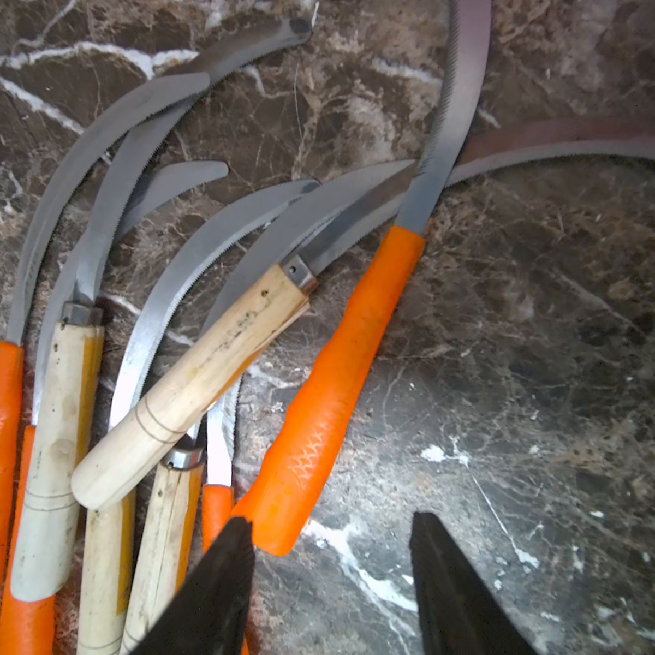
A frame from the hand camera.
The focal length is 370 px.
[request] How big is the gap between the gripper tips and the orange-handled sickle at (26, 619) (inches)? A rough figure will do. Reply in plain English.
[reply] From the end effector fingertips to the orange-handled sickle at (26, 619) it is 9 in.
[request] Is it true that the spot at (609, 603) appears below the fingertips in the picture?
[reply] Yes.
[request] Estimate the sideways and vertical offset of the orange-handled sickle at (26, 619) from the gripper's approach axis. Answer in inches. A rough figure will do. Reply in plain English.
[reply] To line the gripper up with the orange-handled sickle at (26, 619) in its own frame, it should move 7 in to the left and 5 in down.
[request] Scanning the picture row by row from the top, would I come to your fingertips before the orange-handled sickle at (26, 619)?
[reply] Yes.
